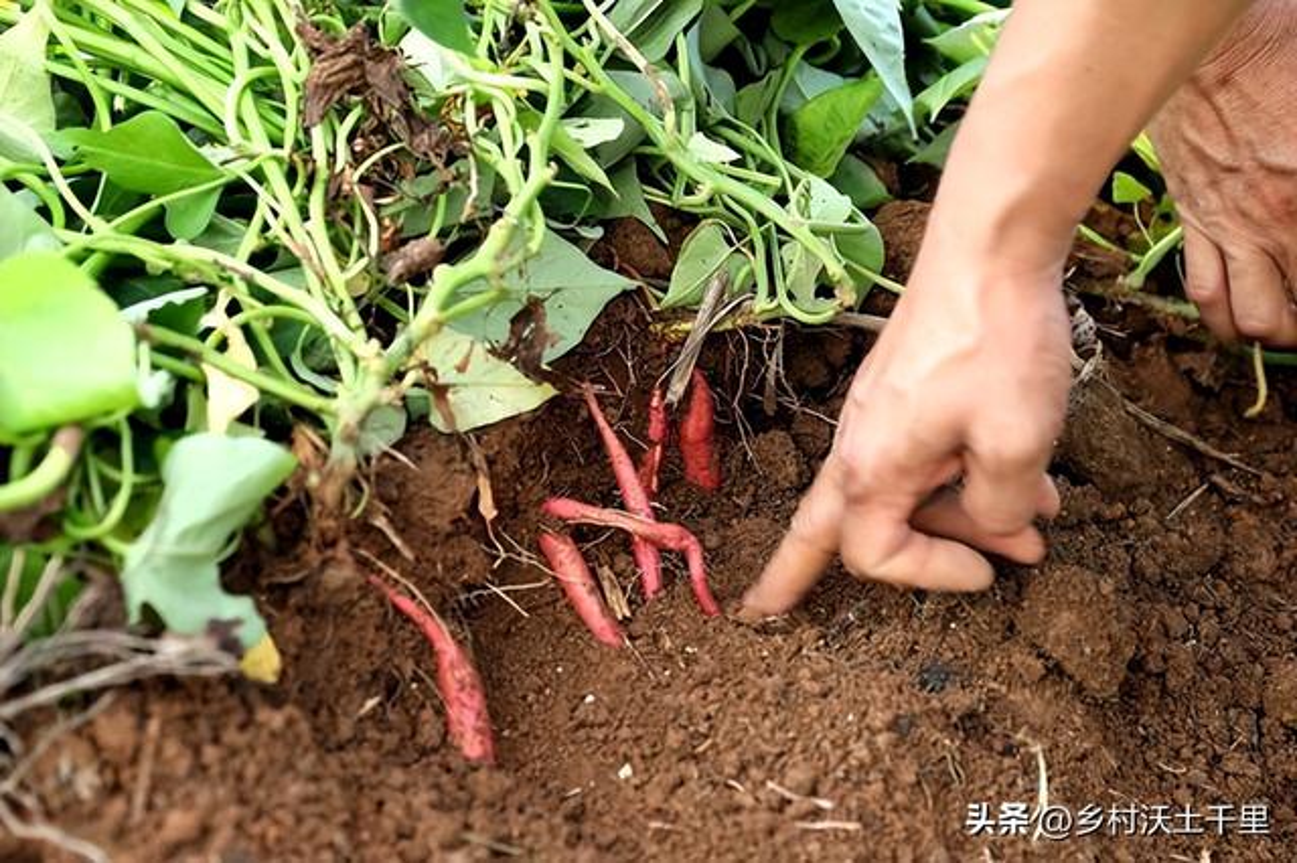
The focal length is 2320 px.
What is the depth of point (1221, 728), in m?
1.016
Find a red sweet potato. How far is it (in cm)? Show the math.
Location: (629, 497)
Opposite edges: (588, 385), (659, 592)
Span in pixels = √((659 − 588)² + (592 − 385)²) = 219 px
Physical span ≈ 9.7 cm
Distance = focal length × physical span / span in pixels = 2320 × 9.7 / 219 = 102.8 cm
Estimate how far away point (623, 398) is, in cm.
105.6
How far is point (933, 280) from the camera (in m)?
0.839
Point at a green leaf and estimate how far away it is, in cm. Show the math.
Location: (201, 533)
Opposite edges: (173, 631), (234, 438)
Span in pixels = √((234 − 173)² + (631 − 438)²) = 202 px
Physical span ≈ 7.3 cm
Distance = focal length × physical span / span in pixels = 2320 × 7.3 / 202 = 83.8 cm
